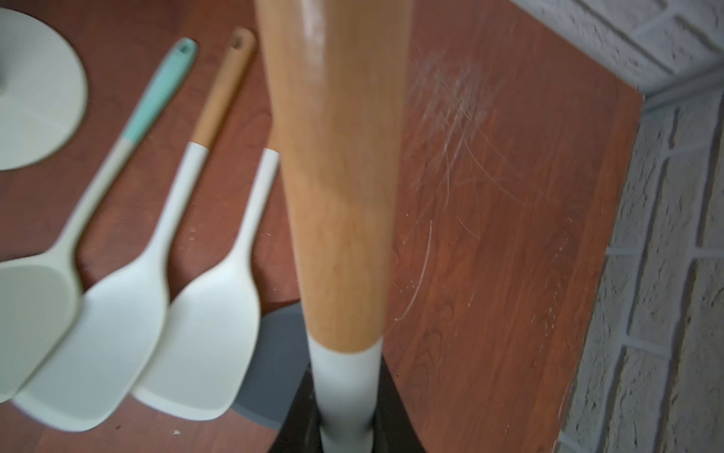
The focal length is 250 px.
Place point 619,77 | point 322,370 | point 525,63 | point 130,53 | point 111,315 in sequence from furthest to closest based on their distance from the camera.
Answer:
point 619,77 > point 525,63 > point 130,53 > point 111,315 > point 322,370

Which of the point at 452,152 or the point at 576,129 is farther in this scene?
the point at 576,129

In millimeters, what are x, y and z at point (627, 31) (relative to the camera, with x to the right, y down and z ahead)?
(386, -246, 351)

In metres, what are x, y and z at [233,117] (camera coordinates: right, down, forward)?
(-0.120, -0.101, 0.262)

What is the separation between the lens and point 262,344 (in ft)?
0.81

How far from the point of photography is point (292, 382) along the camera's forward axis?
0.25 meters

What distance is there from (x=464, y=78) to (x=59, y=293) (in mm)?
473

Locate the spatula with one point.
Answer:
[336,176]

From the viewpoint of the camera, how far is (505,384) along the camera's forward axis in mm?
315

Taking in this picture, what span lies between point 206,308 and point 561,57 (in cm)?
54.7

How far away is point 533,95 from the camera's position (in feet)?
1.15

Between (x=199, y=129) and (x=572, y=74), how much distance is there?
500 mm

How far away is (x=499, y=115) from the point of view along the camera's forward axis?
0.34m

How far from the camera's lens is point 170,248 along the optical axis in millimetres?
244

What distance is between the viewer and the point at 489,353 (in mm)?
313

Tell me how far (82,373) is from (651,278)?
57.3 centimetres

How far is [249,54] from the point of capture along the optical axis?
0.26 meters

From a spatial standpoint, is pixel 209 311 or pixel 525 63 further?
pixel 525 63
